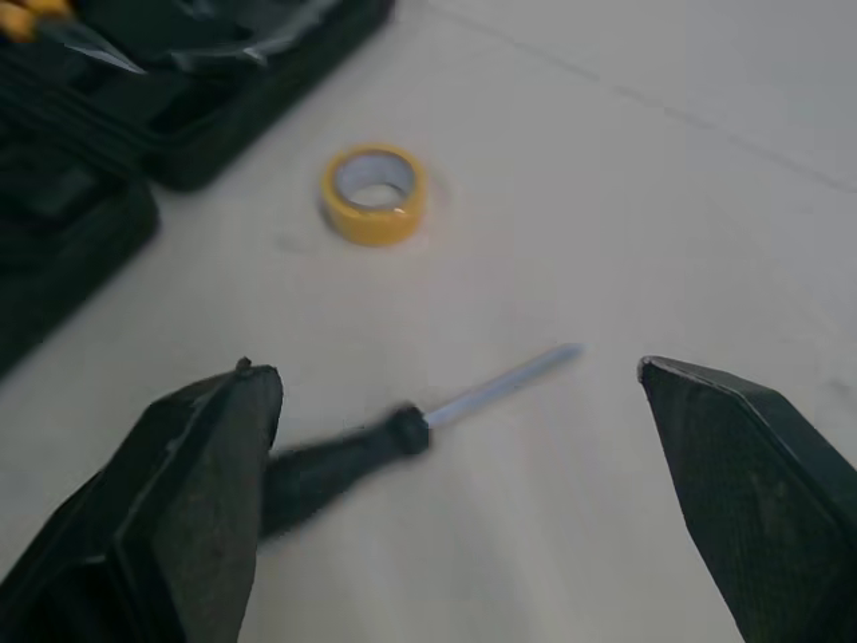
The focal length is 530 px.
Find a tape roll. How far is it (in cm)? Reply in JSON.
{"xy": [362, 168], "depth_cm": 25.4}
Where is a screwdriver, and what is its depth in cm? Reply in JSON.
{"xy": [308, 476], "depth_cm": 17.5}
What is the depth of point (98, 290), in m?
0.222
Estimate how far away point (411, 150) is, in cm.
27.2
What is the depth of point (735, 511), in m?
0.071
